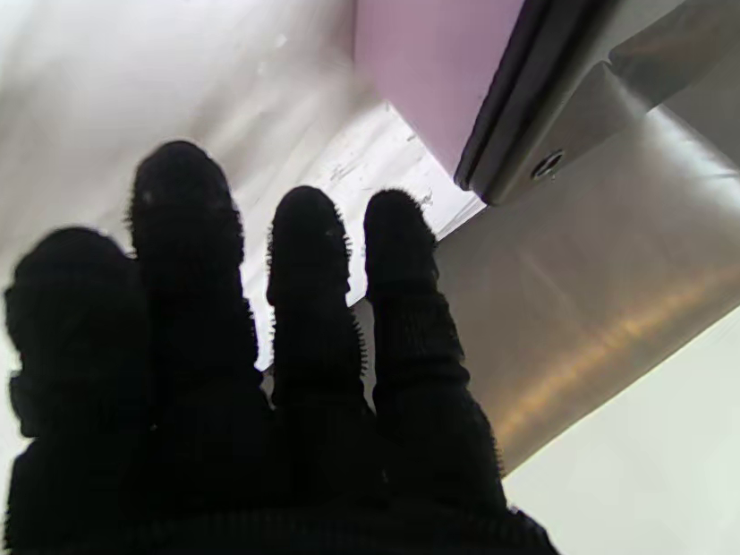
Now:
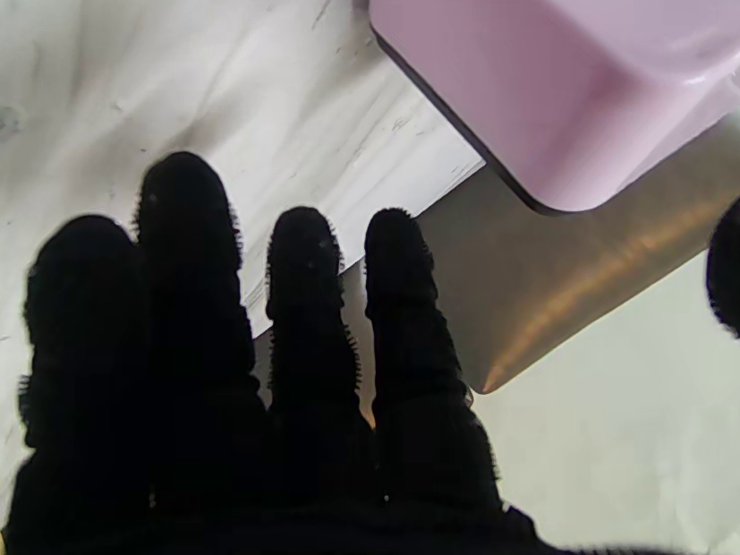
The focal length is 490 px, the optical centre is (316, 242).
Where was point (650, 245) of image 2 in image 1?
[635, 331]
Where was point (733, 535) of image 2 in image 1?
out of view
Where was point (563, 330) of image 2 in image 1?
[542, 432]
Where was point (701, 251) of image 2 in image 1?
[691, 339]
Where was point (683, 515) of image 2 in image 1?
out of view
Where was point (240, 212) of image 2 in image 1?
hidden
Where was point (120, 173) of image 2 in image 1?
out of view
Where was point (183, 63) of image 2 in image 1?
out of view
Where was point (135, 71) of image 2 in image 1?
out of view
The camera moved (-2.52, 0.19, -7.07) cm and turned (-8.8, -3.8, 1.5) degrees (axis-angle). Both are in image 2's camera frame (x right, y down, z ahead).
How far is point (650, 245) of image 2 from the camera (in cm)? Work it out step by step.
Same point in image 1: (635, 331)
Lens distortion: small
Corrected for the turn = (635, 331) rotated by (8.8, 3.8, -1.5) degrees = (679, 248)
Disparity in x = 679 - 650 = 29 px
Pixels from centre = 679 - 316 = 363 px
Depth = (focal length × move right - pixels from centre × move ahead) / disparity = (490 × (-2.52) - 363 × (-7.07)) / 29 = (-1234.8 - (-2566.41)) / 29 = 1331.61 / 29 = 45.9 cm
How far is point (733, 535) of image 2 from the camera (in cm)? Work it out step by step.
Same point in image 1: out of view, so can't triangulate
Depth ≈ 40.2 cm
